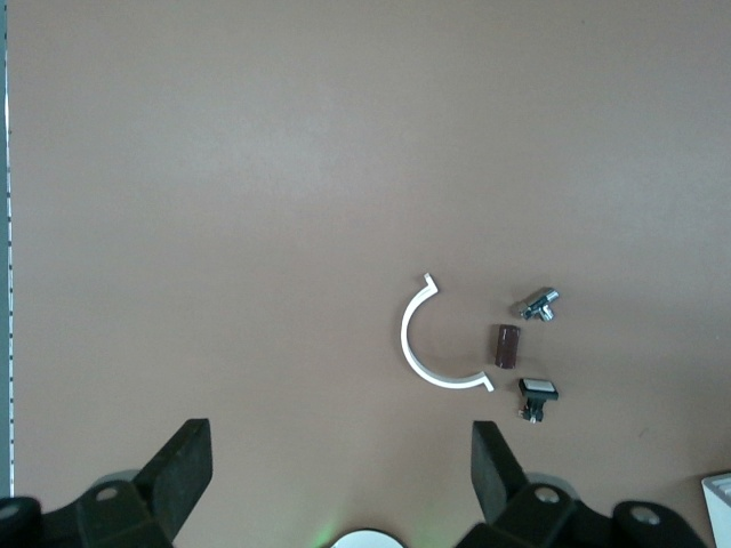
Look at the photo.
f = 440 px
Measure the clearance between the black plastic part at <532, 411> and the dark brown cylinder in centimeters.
~3 cm
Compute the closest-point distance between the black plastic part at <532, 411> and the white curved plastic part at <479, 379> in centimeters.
~4 cm
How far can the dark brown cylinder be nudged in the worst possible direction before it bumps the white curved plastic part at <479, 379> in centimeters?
~2 cm
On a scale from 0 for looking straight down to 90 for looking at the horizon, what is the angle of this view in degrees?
~10 deg
